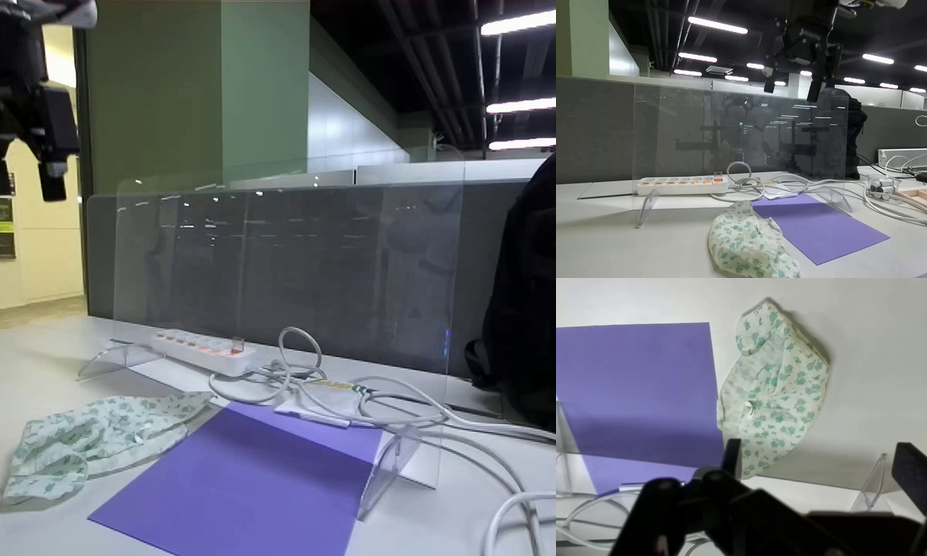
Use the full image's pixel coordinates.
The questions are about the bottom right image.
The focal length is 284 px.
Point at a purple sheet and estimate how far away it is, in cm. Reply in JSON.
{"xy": [633, 389], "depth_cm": 47.0}
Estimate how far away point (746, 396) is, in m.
0.488
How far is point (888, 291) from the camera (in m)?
0.435
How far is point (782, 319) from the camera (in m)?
0.421
